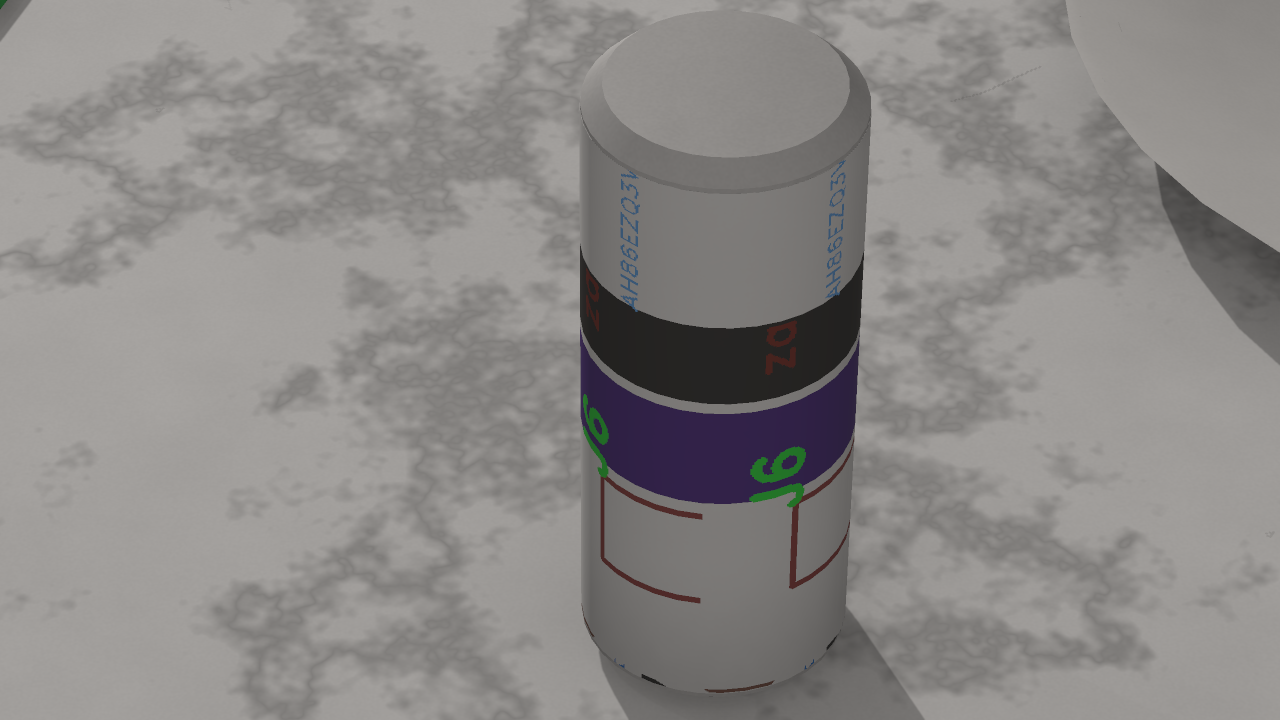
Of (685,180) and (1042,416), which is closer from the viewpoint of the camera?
(685,180)

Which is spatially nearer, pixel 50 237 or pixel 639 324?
pixel 639 324

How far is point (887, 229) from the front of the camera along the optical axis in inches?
36.87

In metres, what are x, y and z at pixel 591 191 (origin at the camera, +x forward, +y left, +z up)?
(0.755, 0.009, 0.031)

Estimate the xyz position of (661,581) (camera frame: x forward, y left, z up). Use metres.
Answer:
(0.799, -0.004, -0.043)

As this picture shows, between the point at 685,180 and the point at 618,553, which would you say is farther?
the point at 618,553

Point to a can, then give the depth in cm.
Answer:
(719,347), 75.9 cm

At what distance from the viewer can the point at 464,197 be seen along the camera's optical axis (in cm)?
94.4

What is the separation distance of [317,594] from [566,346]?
0.093 meters

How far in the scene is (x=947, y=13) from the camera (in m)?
1.001

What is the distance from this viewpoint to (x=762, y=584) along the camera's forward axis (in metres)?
0.799

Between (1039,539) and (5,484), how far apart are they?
216mm

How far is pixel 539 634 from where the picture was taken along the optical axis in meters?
0.835

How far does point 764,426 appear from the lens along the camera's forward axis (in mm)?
773

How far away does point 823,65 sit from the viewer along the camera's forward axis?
0.757 meters

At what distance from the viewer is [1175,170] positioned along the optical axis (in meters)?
0.922

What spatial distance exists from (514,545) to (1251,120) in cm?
21.3

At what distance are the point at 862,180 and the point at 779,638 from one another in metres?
0.103
